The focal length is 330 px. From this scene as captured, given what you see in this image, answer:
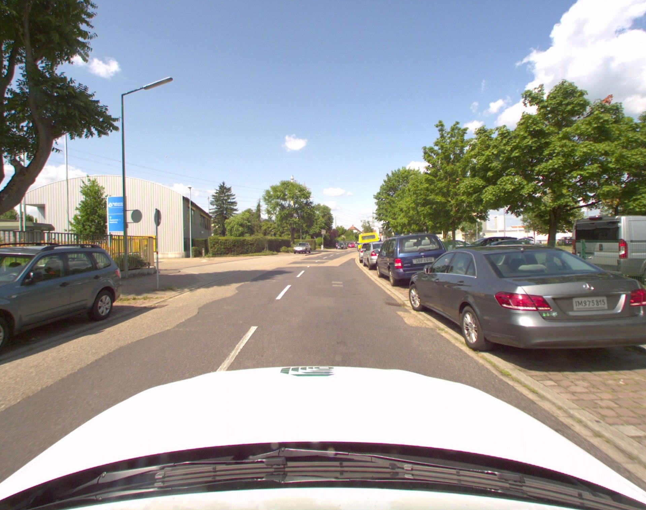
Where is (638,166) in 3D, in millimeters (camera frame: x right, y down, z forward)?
(10321, -2900, 11374)

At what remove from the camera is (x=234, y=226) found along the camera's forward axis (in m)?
74.4

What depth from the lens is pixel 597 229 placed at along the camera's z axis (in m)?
11.6

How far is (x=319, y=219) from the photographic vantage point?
7422 centimetres

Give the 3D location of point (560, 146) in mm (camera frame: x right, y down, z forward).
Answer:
(7416, -3364, 10663)

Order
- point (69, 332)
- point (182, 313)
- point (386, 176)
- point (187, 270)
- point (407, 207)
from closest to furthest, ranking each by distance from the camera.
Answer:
point (69, 332) → point (182, 313) → point (187, 270) → point (407, 207) → point (386, 176)

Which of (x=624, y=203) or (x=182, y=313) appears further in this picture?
(x=624, y=203)

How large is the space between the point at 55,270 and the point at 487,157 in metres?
13.9

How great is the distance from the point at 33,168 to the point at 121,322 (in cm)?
682

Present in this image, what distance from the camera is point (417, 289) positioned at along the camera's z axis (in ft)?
25.1

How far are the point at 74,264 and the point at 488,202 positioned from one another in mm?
13541

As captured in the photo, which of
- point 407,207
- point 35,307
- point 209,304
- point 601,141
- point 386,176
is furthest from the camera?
point 386,176

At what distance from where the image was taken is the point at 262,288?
10698 millimetres

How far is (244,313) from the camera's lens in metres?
6.84

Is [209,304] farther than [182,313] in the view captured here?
Yes

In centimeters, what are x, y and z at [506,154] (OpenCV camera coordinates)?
(654, -356, 1207)

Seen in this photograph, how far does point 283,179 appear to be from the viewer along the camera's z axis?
55784 millimetres

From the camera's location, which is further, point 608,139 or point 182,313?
point 608,139

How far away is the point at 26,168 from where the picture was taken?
9.41m

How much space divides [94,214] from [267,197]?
3265 cm

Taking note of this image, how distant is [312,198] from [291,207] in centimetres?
402

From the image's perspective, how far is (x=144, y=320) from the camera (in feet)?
21.7

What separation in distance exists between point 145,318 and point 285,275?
8035 millimetres
